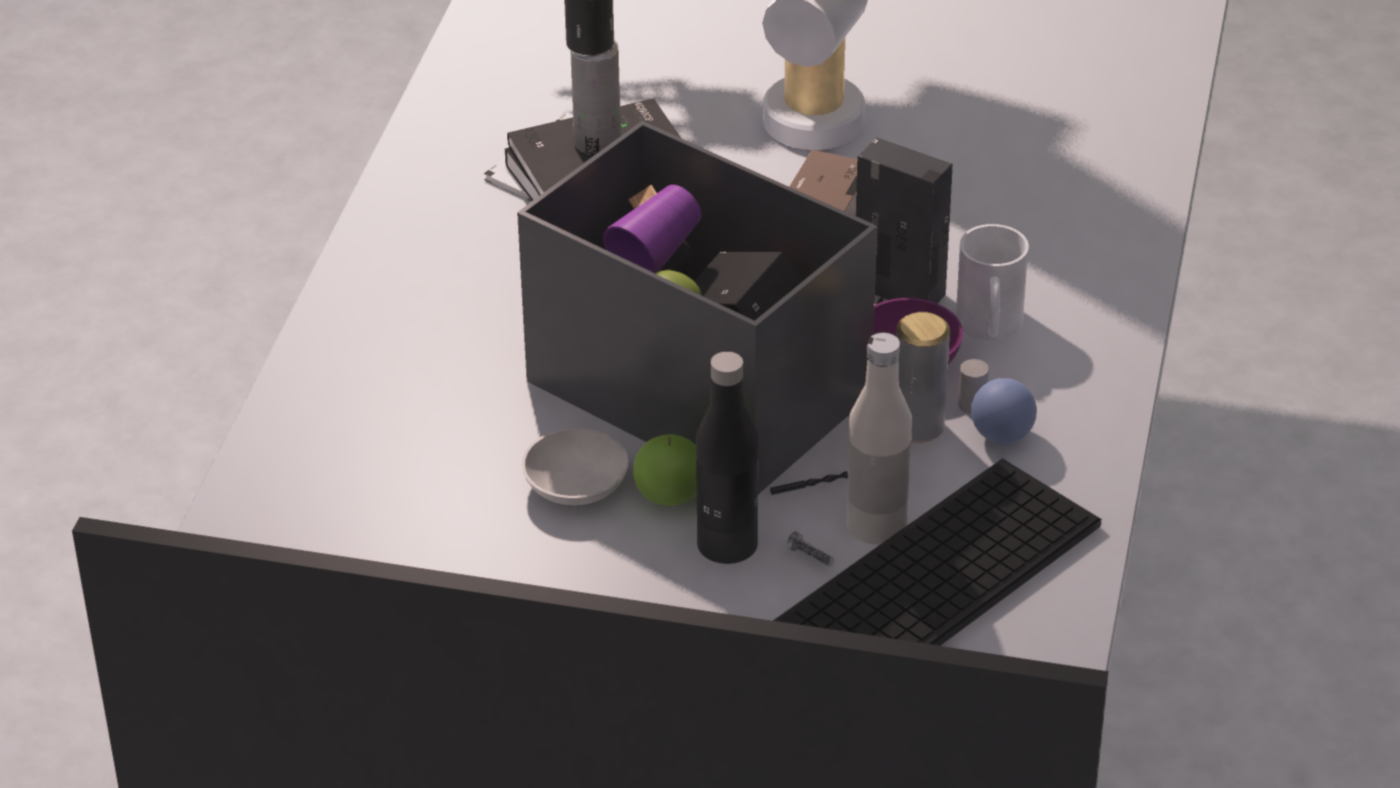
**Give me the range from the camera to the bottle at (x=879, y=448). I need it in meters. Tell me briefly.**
Close to 3.06 metres.

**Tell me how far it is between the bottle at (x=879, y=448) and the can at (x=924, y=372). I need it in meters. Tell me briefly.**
~0.16 metres

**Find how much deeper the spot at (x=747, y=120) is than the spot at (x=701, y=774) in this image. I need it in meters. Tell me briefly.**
Roughly 0.77 metres farther from the camera.

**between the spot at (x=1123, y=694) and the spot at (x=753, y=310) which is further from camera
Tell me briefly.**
The spot at (x=1123, y=694) is further away.

